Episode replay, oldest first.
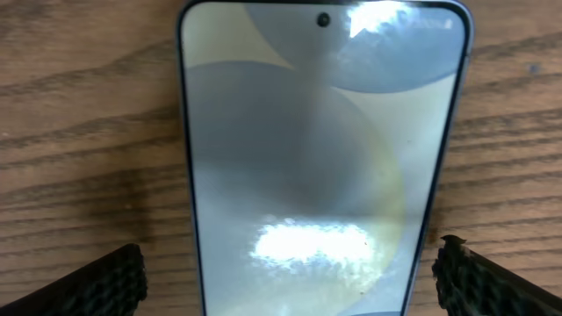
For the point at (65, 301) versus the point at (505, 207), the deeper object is the point at (505, 207).
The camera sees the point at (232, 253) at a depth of 0.097 m.
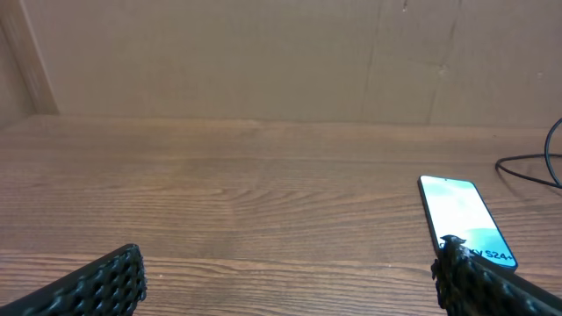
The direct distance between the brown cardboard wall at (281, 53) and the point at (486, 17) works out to 0.379 m.
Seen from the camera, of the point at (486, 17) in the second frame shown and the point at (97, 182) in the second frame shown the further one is the point at (486, 17) in the second frame shown.
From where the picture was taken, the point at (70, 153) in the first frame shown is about 0.092 m away.
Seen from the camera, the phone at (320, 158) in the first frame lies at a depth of 0.085 m.
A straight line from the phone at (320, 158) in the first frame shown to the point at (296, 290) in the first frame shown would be 0.050 m long.
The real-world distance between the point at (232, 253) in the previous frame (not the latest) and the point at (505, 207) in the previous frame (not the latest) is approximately 0.095 m.
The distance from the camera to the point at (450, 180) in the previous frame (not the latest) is 0.094 m.
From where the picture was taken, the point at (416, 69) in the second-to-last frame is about 0.077 m away.
